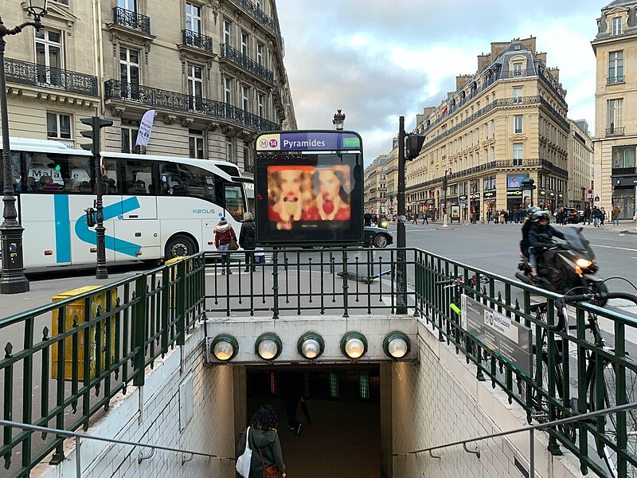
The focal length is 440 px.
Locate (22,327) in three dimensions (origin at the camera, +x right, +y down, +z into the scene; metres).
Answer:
(-4.19, 1.26, 6.25)

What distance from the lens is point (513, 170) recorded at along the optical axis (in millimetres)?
56188

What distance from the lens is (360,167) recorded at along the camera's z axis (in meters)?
8.21

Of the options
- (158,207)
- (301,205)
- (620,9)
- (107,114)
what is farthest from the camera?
(620,9)

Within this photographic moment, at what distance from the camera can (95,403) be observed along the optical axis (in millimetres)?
3531

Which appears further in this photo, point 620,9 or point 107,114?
point 620,9

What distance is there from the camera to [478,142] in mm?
62594

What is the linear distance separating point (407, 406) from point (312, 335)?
271cm

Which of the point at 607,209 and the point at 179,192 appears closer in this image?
the point at 179,192

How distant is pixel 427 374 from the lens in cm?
645

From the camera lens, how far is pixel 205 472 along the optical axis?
6.82m

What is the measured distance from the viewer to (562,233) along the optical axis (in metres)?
7.13

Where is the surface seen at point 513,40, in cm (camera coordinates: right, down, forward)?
(2675, -2718, 6038)

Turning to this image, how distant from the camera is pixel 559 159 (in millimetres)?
66312

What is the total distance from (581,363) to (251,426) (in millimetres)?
4562

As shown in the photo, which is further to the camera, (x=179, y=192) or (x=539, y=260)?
(x=179, y=192)

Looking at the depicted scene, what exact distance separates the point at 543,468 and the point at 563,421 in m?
0.67

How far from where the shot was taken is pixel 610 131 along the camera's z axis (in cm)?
4091

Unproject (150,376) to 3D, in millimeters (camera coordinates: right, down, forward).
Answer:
(-1685, 1374, 4414)

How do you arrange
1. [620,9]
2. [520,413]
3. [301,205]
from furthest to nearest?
1. [620,9]
2. [301,205]
3. [520,413]

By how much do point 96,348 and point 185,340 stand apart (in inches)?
91.1

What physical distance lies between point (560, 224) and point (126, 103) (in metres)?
39.8

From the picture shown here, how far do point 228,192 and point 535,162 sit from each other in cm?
5071
